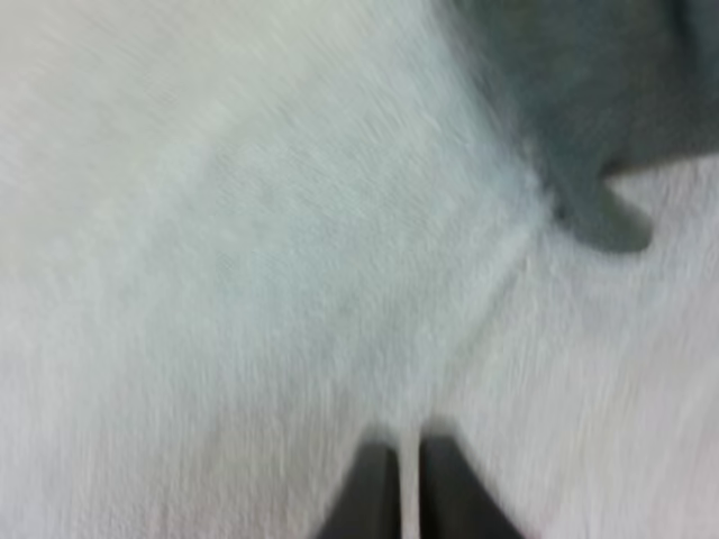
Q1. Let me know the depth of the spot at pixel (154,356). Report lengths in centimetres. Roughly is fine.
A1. It's 33 cm away.

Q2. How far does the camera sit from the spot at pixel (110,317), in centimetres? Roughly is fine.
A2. 33 cm from the camera.

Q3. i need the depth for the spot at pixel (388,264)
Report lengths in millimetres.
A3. Depth: 330 mm.

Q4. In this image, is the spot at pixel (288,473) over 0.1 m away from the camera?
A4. Yes.

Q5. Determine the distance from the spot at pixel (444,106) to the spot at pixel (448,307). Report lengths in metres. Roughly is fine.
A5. roughly 0.10 m

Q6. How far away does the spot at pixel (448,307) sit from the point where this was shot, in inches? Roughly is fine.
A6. It's 13 in away.

